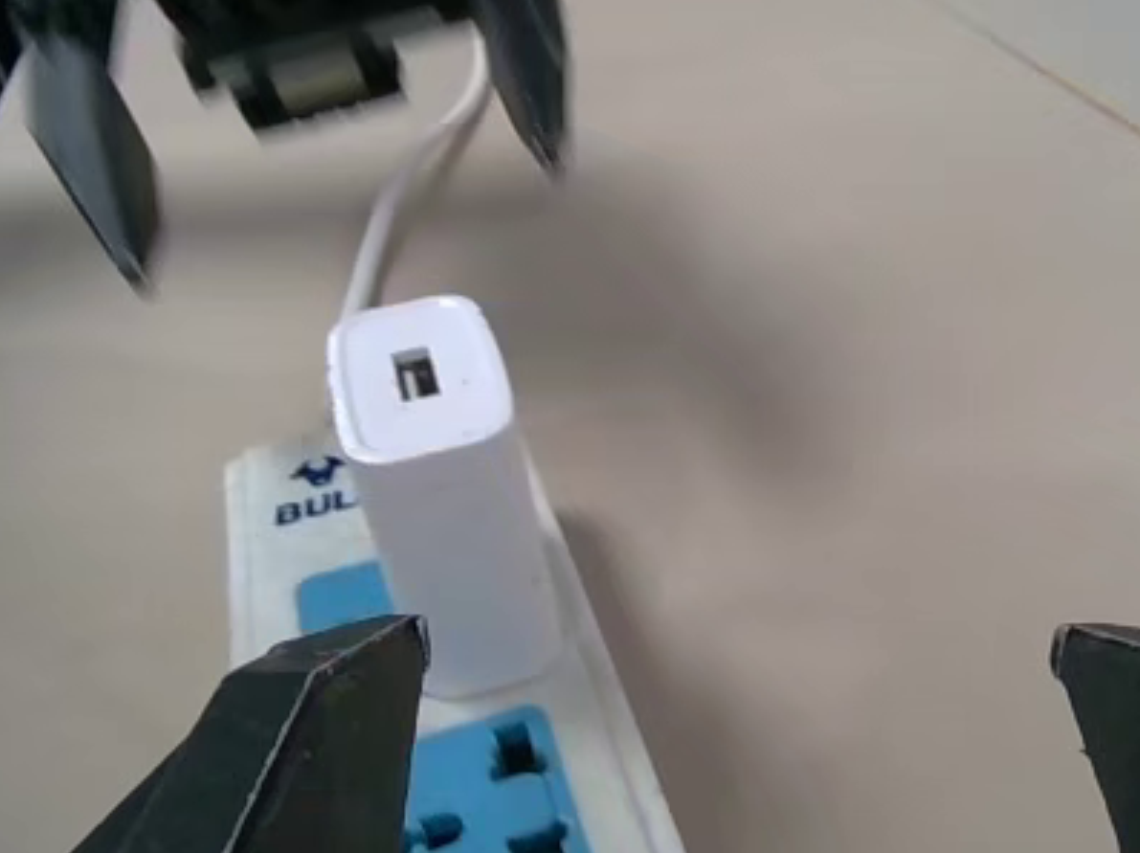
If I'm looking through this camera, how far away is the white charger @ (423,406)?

About 6.2 inches

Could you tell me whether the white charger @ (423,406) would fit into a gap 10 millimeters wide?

No

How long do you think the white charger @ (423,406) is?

About 2.4 inches

